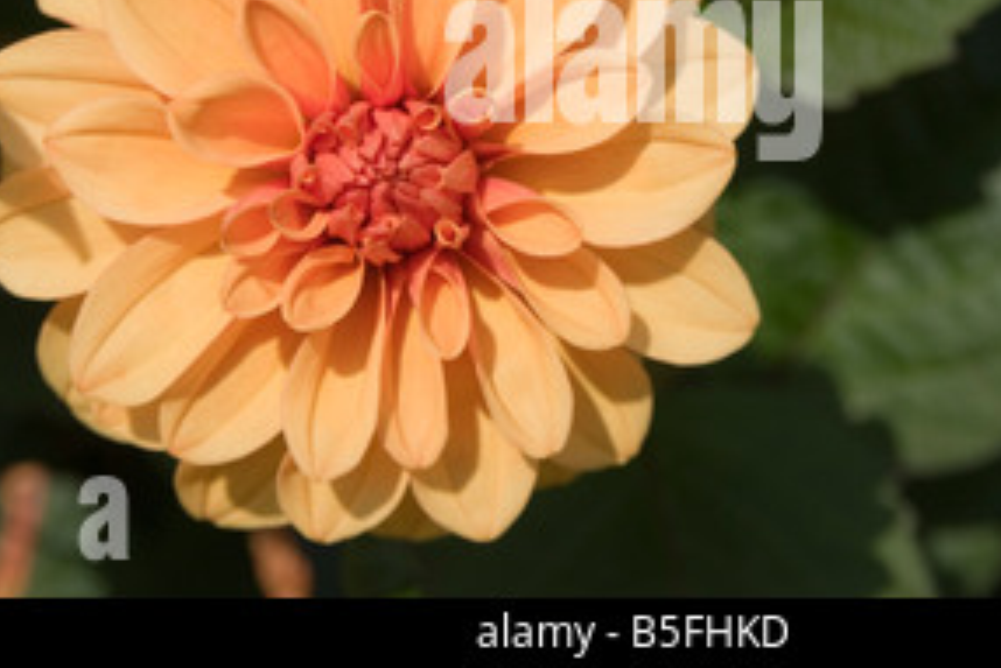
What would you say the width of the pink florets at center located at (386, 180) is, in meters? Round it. 0.02 m
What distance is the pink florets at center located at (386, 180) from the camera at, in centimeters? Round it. 35 cm
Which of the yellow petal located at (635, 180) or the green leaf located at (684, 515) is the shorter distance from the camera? the yellow petal
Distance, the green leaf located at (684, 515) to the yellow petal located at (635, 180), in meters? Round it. 0.10 m
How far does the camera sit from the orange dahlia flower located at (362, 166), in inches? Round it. 14 in
